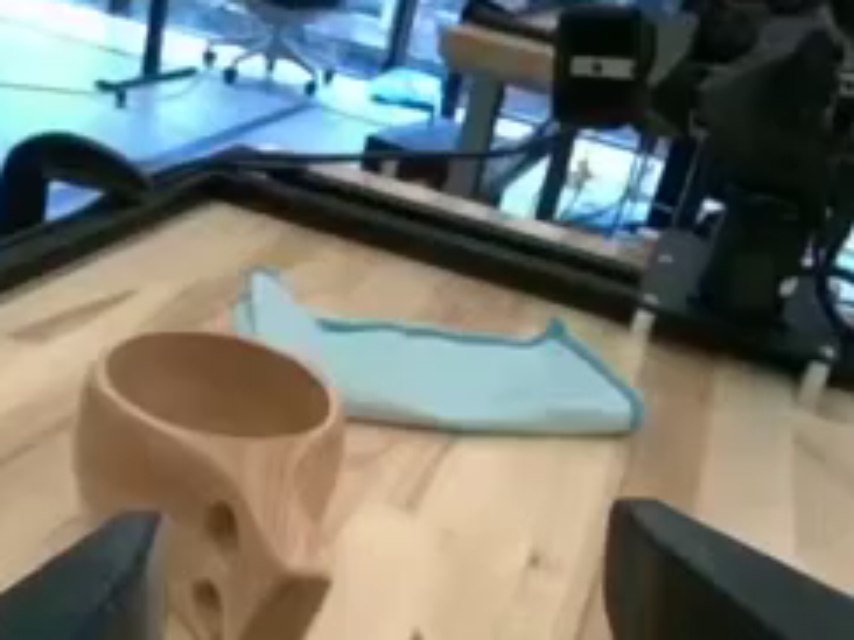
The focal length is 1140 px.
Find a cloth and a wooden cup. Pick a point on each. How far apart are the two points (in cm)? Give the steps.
Cloth: pixel (470, 382), depth ≈ 57.6 cm
Wooden cup: pixel (208, 445), depth ≈ 32.1 cm
Gap across the image ≈ 11.8 cm
Depth gap = 57.6 − 32.1 = 25.5 cm
Straight-line distance = √(gap across the image² + depth gap²) = √(11.8² + 25.5²) = 28.1 cm
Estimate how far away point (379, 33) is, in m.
4.272
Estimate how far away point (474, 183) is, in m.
2.129
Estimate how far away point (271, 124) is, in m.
3.884
